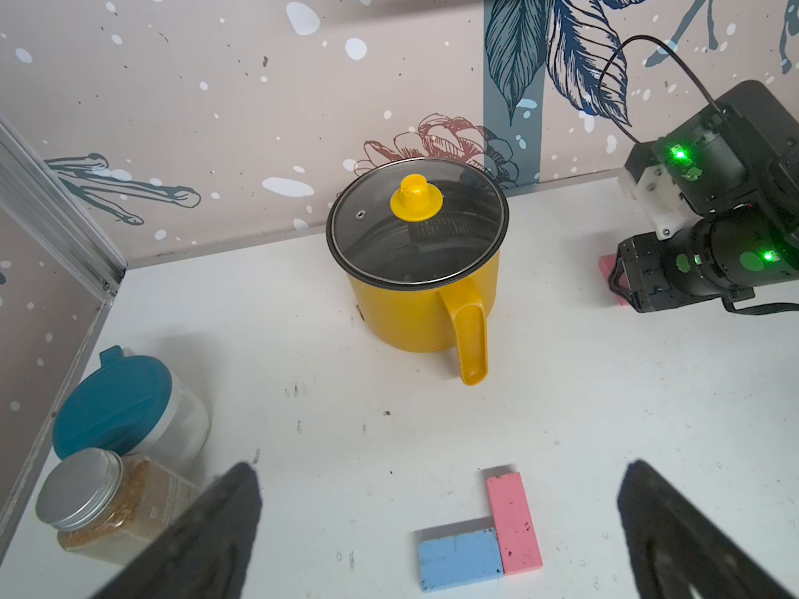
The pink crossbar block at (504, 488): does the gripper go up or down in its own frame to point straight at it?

Down

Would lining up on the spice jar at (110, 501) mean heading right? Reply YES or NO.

NO

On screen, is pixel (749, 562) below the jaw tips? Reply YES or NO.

YES

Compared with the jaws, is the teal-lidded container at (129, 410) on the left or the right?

Left

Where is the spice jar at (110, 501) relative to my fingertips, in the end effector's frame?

Left 20.6 cm, down 15.7 cm and forward 9.6 cm

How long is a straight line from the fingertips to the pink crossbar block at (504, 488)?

26.2 cm

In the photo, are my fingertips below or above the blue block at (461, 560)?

Above

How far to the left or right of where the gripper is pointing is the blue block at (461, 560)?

Right 1.8 cm

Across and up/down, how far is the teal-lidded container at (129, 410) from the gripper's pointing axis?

Left 24.2 cm and down 15.8 cm

